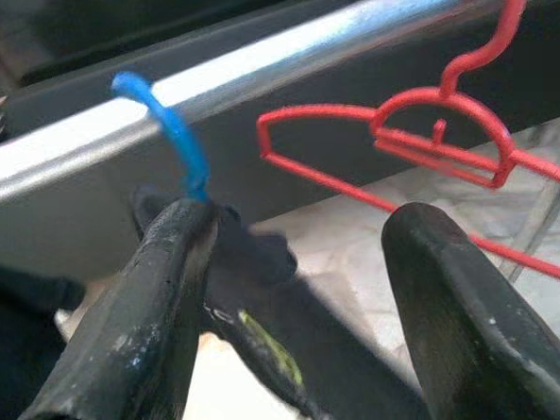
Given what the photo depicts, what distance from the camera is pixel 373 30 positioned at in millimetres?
126

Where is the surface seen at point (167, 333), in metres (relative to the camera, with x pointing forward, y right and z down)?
(0.060, -0.018, 0.020)

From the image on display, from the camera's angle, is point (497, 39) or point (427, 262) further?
point (497, 39)

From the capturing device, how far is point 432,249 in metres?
0.077

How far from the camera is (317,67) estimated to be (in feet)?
0.421

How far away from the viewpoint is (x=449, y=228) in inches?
3.26

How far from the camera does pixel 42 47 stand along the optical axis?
2.711 feet

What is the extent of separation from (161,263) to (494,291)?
0.188ft

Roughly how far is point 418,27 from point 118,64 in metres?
0.774

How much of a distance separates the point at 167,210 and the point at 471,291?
2.90 inches

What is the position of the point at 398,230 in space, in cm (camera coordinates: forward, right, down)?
(9.4, 2.9, 0.5)

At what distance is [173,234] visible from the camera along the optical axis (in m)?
0.078

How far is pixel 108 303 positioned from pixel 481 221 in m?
1.232

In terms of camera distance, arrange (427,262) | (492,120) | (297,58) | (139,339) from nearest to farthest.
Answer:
(139,339), (427,262), (297,58), (492,120)

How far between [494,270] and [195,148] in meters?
0.094

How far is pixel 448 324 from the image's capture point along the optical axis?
0.227ft

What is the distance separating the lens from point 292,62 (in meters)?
0.123

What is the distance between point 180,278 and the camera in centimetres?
6.7

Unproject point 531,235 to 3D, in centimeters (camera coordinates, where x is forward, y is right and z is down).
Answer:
(48.6, 31.6, 3.2)

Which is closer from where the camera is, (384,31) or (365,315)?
(384,31)

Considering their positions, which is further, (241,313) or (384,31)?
(241,313)

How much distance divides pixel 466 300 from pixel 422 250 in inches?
0.66

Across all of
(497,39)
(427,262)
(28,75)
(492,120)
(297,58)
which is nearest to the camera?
(427,262)
